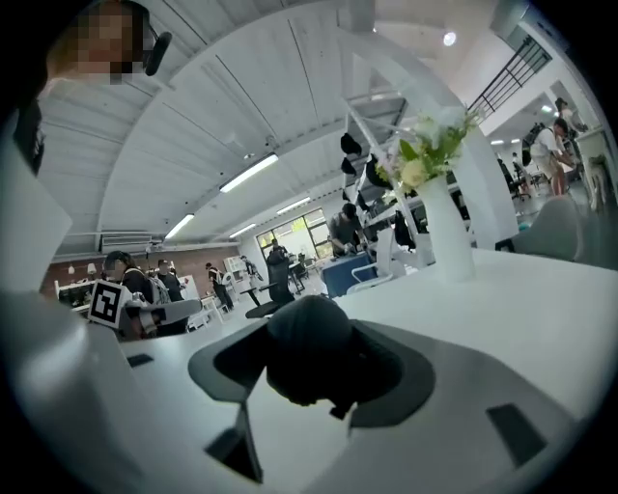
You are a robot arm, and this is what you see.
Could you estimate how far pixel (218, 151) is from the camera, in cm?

About 183.8 cm

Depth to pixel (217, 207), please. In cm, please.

About 345.1 cm

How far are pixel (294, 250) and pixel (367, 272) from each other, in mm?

About 3491 mm

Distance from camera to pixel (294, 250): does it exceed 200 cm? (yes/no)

Yes

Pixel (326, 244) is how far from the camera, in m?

About 4.833 m

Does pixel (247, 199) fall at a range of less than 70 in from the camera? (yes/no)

No

